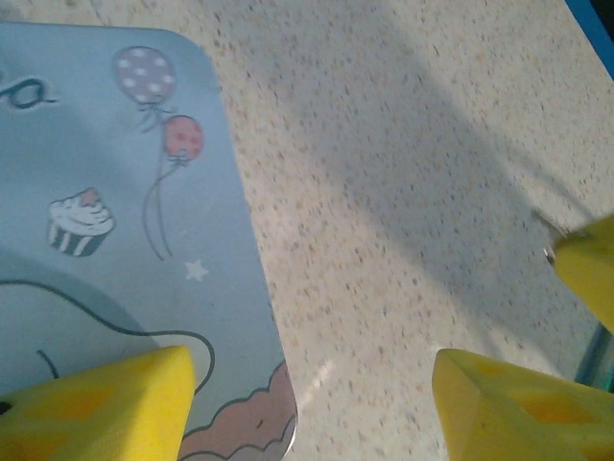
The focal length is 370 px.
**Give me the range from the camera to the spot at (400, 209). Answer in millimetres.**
231 millimetres.

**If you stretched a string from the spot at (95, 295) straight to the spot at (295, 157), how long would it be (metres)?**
0.137 metres.

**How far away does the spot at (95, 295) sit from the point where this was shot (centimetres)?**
8.6 centimetres.

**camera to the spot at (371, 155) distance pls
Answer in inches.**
9.0 inches.

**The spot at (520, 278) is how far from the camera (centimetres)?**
26.8 centimetres.

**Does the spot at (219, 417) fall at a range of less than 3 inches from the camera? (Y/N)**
N.

